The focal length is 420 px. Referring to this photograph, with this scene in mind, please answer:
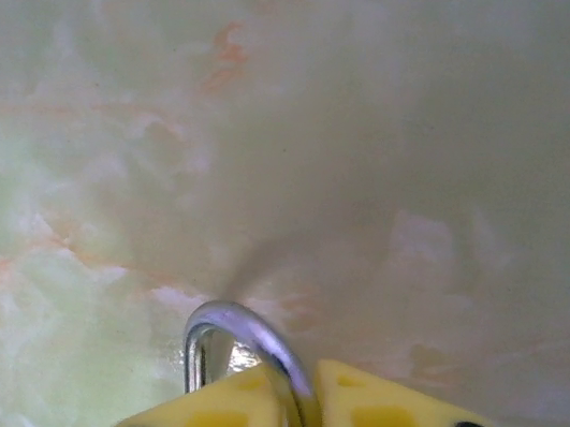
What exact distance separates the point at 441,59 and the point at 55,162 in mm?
94

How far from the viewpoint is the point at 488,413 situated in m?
0.086

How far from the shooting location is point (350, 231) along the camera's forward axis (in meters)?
0.088

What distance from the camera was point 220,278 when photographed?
9.9cm

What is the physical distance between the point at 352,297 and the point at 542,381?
0.041 m

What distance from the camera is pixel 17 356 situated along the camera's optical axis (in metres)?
0.125

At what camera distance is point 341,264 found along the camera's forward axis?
9.0 cm

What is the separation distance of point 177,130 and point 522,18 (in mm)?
71

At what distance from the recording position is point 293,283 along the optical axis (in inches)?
3.70

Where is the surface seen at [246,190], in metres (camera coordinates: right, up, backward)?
(-0.009, 0.005, -0.093)

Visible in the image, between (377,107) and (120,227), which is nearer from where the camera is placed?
(377,107)

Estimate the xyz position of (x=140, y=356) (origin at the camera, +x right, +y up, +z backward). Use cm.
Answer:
(-3.9, -3.8, -11.1)

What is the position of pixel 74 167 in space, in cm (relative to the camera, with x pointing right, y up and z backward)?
(-5.3, 1.2, -10.6)

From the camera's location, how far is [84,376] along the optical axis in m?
0.119

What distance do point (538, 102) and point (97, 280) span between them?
0.356 ft

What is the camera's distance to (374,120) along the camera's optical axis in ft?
0.270

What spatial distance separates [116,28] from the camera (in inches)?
3.75

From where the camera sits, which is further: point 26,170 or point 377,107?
point 26,170

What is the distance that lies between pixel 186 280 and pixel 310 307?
0.103ft

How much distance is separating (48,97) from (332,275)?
82 mm

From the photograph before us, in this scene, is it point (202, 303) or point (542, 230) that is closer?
point (542, 230)
